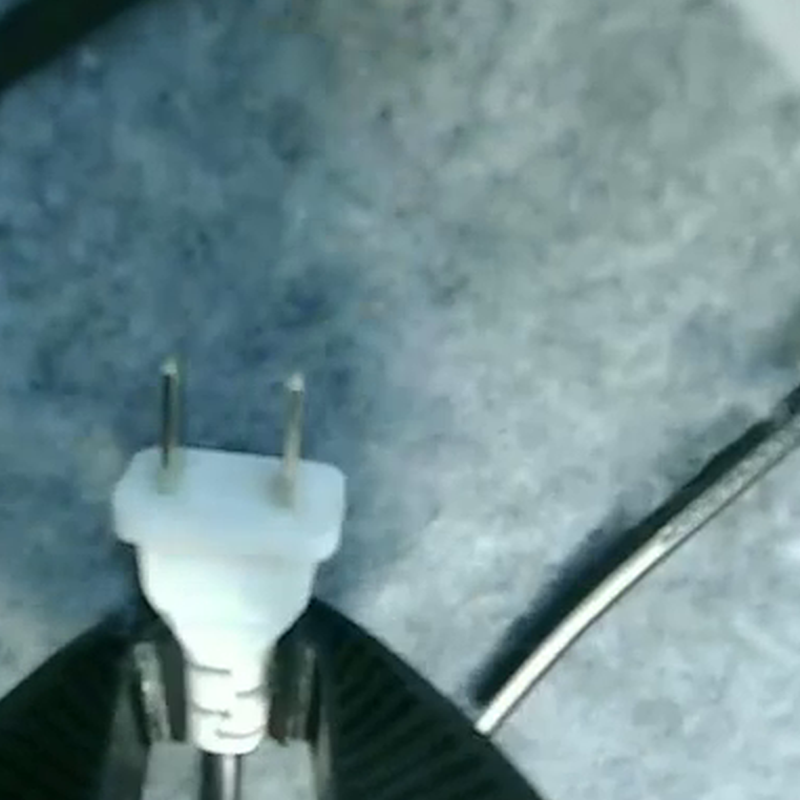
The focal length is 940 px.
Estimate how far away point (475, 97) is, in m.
0.097
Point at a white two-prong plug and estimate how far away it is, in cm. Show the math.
Location: (232, 532)
Endpoints: (113, 511), (311, 587)
Span in the image = sqrt((311 - 113)^2 + (587 - 511)^2) = 212 px
Real span ≈ 2.4 cm
Distance = focal length * real span / span in the image = 940 * 2.4 / 212 = 10.6 cm
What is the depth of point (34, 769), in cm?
9.5
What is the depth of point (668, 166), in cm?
9.9
